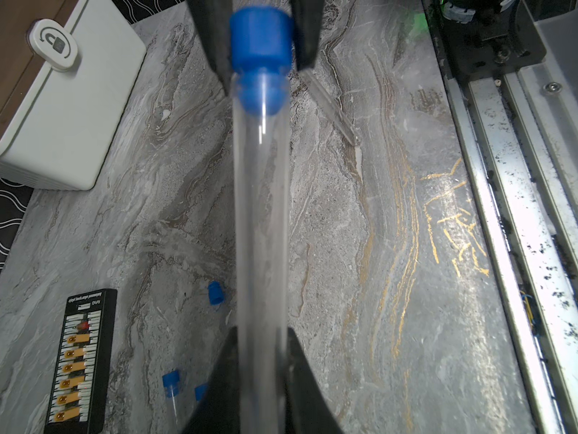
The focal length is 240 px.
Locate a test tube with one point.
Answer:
(259, 225)

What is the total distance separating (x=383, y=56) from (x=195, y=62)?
0.305 meters

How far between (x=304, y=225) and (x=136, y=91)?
416 millimetres

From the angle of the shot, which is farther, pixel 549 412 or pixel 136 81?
pixel 136 81

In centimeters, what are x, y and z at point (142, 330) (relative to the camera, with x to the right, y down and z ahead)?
(-17.7, 12.7, 28.2)

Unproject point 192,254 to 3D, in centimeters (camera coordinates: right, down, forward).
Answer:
(-12.2, 4.2, 29.4)

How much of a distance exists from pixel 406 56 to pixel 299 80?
132mm

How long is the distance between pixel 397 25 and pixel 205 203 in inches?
12.91

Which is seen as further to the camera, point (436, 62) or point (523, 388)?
point (436, 62)

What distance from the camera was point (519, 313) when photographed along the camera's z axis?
0.208m

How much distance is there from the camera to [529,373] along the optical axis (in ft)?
0.649

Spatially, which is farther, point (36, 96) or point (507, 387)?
point (36, 96)

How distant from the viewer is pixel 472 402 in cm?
20.0

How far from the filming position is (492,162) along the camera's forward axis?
0.242 meters

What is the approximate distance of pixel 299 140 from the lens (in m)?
0.303

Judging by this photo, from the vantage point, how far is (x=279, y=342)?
0.071 meters

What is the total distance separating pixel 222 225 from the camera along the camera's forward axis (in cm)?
29.6

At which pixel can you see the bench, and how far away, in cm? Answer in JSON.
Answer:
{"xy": [337, 232], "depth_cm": 25.9}

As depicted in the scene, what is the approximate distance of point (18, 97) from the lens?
271mm
